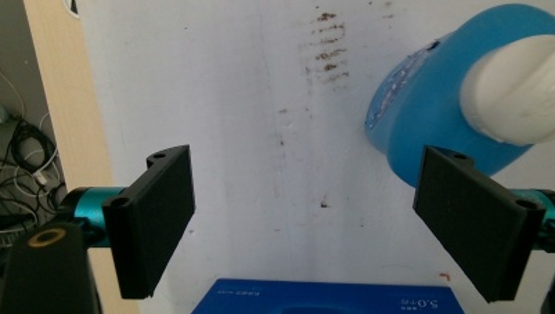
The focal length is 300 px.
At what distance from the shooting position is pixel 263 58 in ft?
0.954

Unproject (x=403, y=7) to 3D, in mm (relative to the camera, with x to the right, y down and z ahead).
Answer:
(109, -130, 258)

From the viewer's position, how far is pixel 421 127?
10.5 cm

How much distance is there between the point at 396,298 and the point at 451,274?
0.196ft

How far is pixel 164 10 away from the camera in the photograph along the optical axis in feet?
0.993

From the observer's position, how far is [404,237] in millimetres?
292

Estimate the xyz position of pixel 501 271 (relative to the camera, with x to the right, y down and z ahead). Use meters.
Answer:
(0.052, 0.027, 0.069)

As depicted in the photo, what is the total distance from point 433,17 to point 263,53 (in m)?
0.153

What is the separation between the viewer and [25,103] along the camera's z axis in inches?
45.34

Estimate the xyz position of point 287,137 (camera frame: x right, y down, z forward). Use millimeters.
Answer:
(10, -19, 300)

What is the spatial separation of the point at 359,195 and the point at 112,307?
370 mm

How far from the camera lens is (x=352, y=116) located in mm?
283

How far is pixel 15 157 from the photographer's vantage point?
3.908ft

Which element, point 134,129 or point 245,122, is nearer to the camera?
point 245,122

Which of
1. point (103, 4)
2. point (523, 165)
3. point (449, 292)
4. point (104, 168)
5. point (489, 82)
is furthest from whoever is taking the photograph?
point (104, 168)

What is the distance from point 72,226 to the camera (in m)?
0.067

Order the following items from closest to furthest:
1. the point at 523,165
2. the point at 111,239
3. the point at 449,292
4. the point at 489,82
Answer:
the point at 111,239 → the point at 489,82 → the point at 523,165 → the point at 449,292

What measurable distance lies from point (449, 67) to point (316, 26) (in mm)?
186

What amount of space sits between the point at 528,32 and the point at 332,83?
0.596 ft

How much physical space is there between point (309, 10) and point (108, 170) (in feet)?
0.991

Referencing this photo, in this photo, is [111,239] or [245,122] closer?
[111,239]

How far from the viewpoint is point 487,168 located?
10.0cm

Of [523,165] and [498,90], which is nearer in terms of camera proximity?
[498,90]
